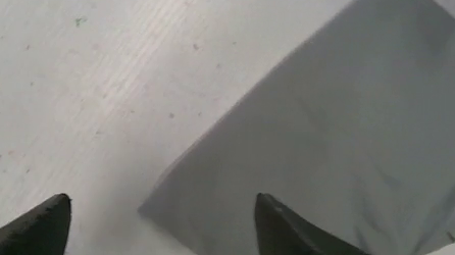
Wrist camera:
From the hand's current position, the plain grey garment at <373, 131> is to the right.
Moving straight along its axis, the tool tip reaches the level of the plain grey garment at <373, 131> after 3.5 inches.
